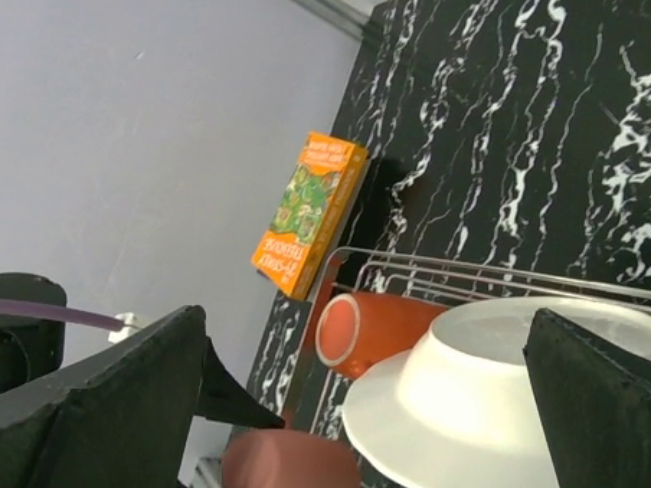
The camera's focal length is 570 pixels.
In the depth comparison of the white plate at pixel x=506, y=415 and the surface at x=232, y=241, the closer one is the white plate at pixel x=506, y=415.
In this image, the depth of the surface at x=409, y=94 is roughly 701 mm.
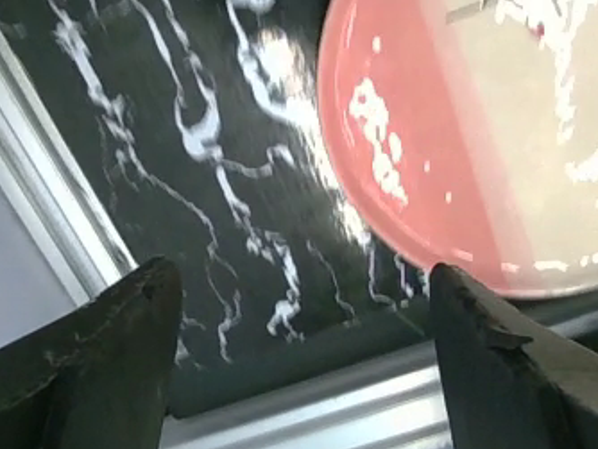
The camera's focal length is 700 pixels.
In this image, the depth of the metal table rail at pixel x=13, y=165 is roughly 332 mm.
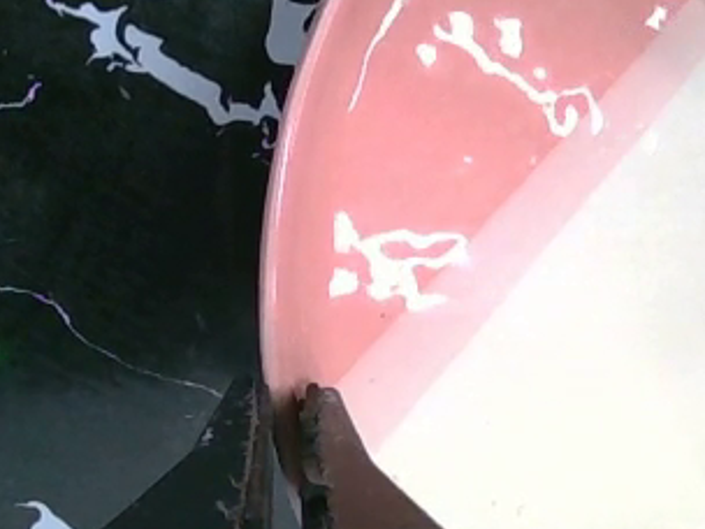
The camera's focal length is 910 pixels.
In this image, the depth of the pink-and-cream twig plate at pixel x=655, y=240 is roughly 184 mm.
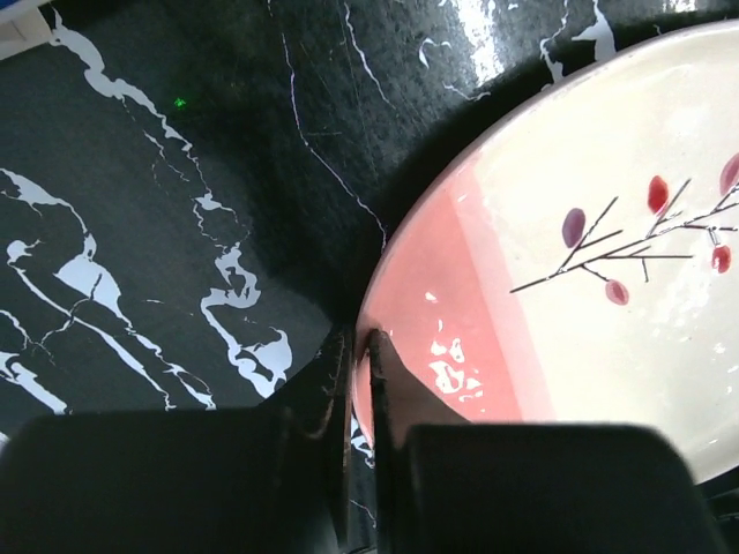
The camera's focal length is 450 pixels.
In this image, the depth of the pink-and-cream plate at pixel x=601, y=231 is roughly 138 mm.
